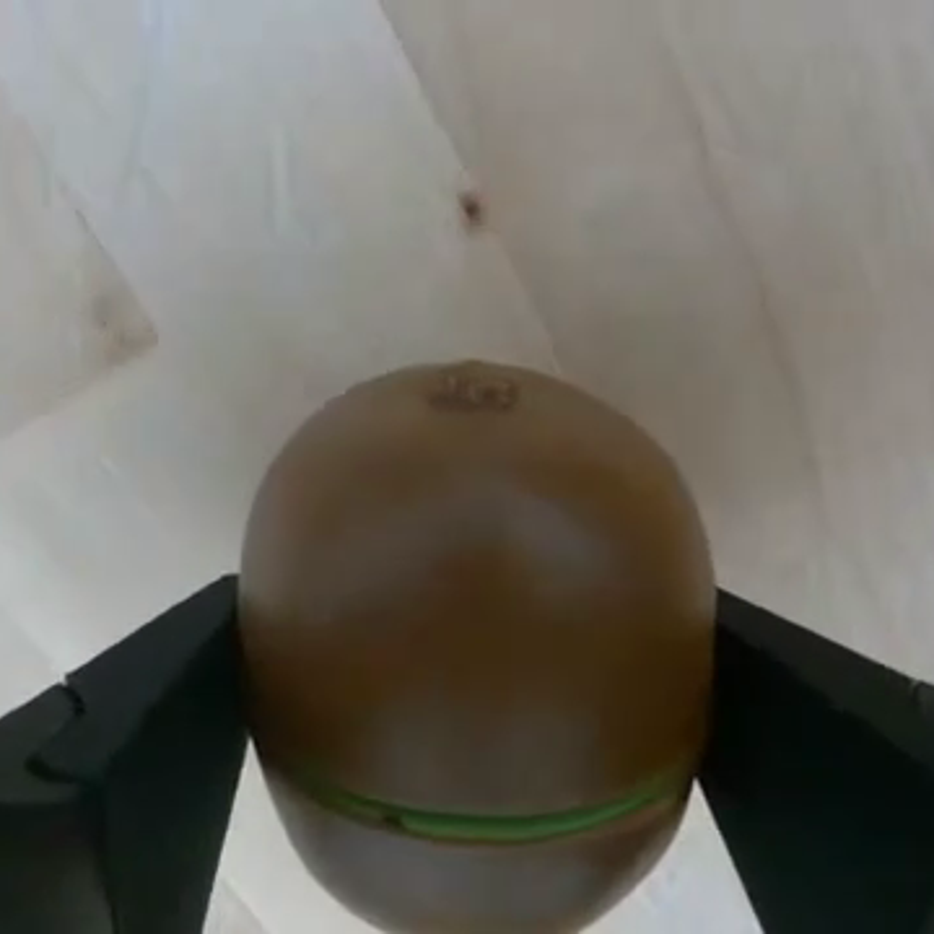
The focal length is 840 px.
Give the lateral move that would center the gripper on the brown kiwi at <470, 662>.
left by 0.1 inches
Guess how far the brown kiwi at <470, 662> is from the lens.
about 3.1 inches
